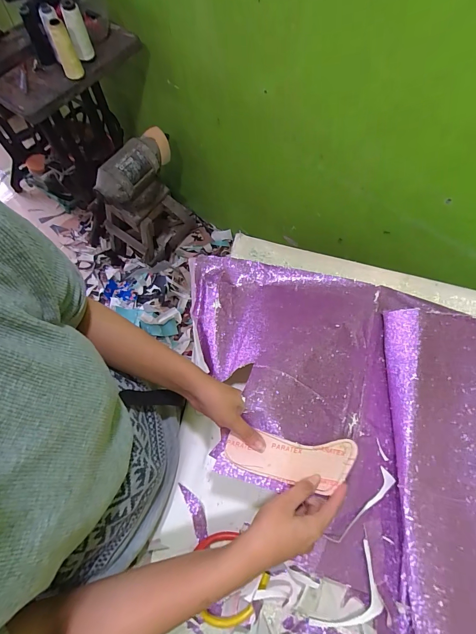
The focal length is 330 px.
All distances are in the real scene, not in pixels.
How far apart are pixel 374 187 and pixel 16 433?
3.120 feet

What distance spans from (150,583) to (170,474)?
5.95 inches

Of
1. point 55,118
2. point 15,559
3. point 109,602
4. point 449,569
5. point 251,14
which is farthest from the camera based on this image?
point 55,118

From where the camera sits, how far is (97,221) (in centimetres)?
156.7

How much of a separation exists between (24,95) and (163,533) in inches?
40.64

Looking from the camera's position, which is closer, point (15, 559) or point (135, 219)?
point (15, 559)

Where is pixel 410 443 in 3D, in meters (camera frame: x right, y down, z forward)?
(0.251, 0.184, 0.478)

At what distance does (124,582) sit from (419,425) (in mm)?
424

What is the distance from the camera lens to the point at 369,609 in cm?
43.8

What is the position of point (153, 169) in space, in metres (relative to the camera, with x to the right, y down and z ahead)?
(-0.281, -0.492, 1.095)

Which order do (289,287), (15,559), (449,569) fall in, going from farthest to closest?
(289,287)
(449,569)
(15,559)

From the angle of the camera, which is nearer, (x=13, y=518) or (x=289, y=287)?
(x=13, y=518)

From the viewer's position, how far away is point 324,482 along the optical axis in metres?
0.411

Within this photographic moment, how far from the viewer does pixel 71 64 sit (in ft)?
2.737

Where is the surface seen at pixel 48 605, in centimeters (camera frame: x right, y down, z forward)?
(-19.0, 29.0, 32.9)

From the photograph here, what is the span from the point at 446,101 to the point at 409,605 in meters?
0.832

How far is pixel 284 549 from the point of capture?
1.130 feet

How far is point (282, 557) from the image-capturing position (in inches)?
13.55

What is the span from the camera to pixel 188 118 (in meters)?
1.153

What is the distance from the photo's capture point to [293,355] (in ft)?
1.566

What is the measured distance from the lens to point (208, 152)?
1210 millimetres

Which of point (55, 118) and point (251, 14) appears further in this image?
point (55, 118)

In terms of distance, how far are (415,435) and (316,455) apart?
17.3cm
